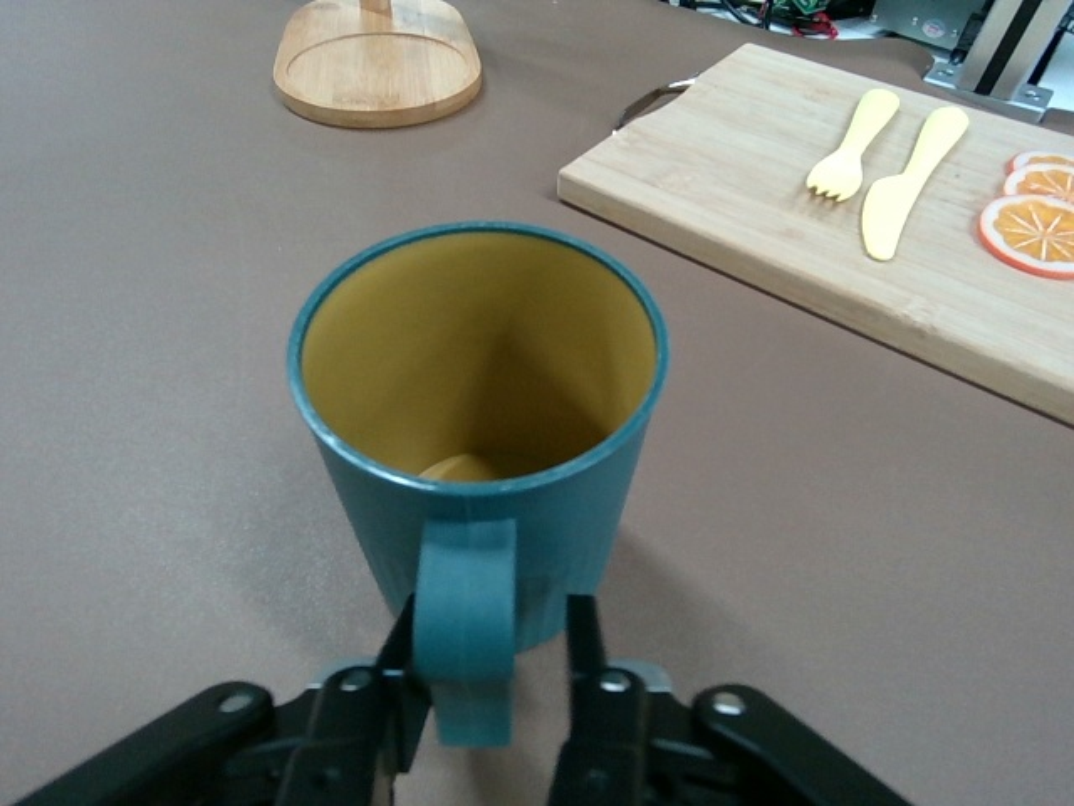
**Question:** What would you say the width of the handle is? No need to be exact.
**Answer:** I'd say 2 centimetres.

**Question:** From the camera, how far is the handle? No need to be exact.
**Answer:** It's about 11 centimetres away.

